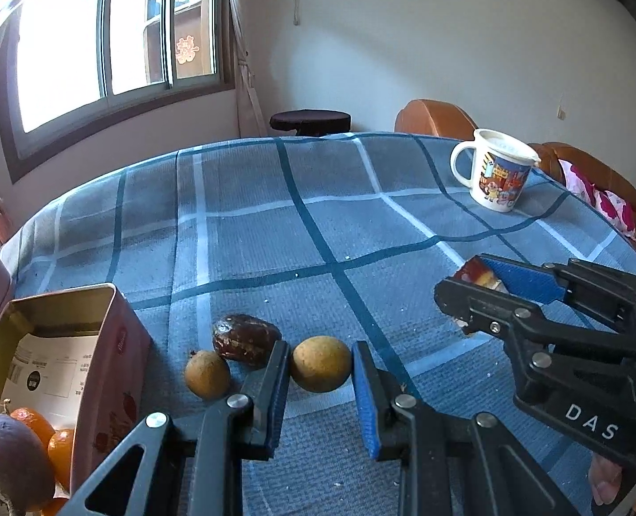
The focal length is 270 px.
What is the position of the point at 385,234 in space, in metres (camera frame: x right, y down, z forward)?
(0.065, -0.022, 0.255)

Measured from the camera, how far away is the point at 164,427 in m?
0.057

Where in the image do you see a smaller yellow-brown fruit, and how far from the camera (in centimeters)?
[207, 374], 12.1 centimeters

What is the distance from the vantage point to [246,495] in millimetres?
87

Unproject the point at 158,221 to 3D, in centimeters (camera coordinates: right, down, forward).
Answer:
(-17.3, -4.3, 25.8)

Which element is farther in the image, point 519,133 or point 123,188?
point 519,133

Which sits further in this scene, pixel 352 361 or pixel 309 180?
pixel 309 180

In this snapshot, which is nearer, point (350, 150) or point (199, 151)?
point (199, 151)

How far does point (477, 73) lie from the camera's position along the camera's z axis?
166.1 centimetres

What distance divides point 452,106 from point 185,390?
1612 millimetres

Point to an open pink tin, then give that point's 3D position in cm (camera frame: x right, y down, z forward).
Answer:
(107, 354), at (-10.9, 4.7, 10.3)

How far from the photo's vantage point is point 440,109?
3.767 ft

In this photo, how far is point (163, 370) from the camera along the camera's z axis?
14.0 cm

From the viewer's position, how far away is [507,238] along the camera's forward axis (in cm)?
26.8

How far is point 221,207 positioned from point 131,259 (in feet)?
0.361

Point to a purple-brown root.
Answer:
[11,458]

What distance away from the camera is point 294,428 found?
11.8 cm

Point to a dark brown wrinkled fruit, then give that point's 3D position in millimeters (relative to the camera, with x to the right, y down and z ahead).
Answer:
(244, 338), at (-38, 41, 131)

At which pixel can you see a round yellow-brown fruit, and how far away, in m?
[321,363], 0.103 m

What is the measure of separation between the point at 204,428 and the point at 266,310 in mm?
123

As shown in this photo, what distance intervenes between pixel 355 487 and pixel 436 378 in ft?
0.260

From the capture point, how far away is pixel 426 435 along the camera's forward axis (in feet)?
0.192
